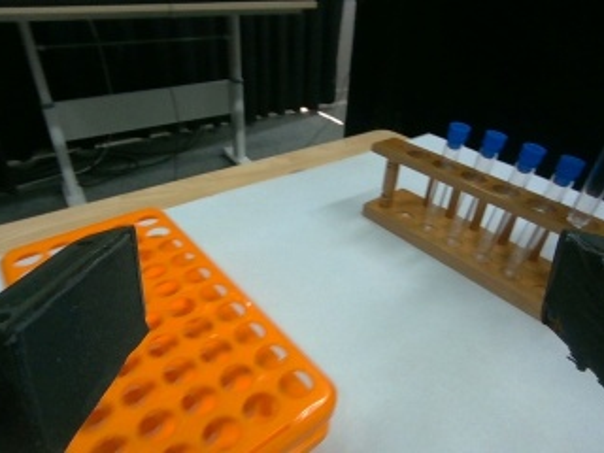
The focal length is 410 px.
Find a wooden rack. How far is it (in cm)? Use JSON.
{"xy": [397, 210], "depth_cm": 44.3}
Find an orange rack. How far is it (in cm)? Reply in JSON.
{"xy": [219, 389], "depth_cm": 21.6}
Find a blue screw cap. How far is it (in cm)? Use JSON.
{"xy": [533, 151], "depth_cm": 31.2}
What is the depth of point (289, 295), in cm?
34.7
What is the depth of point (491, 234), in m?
0.411
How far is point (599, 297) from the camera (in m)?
0.073
